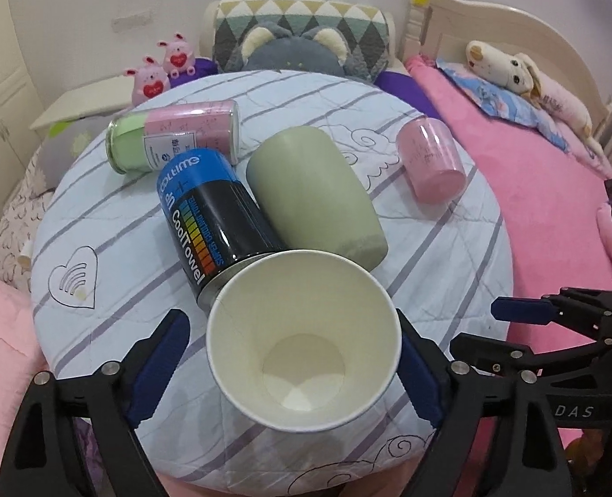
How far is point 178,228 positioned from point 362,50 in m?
0.986

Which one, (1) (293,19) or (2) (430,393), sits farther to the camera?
(1) (293,19)

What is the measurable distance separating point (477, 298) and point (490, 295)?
0.061 feet

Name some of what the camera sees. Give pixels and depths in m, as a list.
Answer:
- white paper cup [305,340]: 0.142 m
- pink cup [432,160]: 0.218 m
- green cup [316,195]: 0.163 m

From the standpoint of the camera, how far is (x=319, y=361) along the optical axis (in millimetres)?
137

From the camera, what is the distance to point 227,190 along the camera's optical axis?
165 mm

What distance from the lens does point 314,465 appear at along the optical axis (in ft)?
0.429

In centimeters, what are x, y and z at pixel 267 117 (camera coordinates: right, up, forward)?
(-4.6, 16.6, 31.3)

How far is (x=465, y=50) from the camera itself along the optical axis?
758 mm

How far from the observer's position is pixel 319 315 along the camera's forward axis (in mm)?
136

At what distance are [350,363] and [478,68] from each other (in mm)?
1181

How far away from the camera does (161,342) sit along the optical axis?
0.083m

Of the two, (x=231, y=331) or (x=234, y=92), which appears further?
(x=234, y=92)

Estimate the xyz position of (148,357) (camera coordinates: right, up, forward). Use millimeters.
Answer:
(-51, -37, 73)

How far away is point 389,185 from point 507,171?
0.564 metres

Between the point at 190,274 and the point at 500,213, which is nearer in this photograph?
the point at 190,274

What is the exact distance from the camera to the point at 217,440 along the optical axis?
0.437ft

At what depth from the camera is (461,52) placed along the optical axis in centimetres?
82.1
